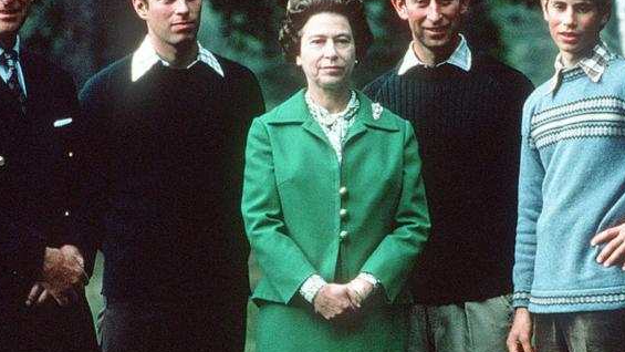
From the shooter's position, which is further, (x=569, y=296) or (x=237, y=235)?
(x=237, y=235)

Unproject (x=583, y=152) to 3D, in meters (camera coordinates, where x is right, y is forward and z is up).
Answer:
(0.90, 10.21, 0.08)

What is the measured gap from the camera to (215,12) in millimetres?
40019

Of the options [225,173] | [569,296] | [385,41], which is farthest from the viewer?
[385,41]

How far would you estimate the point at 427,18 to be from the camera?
449 inches

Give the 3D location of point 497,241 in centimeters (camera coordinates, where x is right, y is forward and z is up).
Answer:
(69, 1153, -25)

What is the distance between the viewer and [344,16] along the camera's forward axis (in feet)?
35.0

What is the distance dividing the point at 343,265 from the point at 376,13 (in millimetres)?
28799

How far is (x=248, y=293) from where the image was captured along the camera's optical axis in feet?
39.8

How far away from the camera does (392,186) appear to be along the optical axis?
35.5ft

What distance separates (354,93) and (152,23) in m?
1.16

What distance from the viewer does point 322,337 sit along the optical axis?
34.9ft

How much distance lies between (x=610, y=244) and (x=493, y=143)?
5.29 feet

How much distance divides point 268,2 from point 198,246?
2683 cm

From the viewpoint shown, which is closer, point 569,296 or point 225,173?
point 569,296

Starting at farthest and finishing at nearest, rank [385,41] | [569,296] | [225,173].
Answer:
[385,41] > [225,173] > [569,296]

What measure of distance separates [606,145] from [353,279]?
1.08 meters

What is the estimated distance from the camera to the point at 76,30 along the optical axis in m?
27.5

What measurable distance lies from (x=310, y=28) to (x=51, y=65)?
3.16 feet

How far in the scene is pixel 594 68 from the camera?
10314 mm

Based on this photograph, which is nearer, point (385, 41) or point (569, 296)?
point (569, 296)

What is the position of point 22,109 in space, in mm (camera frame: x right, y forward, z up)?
(-992, 10533, 229)

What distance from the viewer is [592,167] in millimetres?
10180
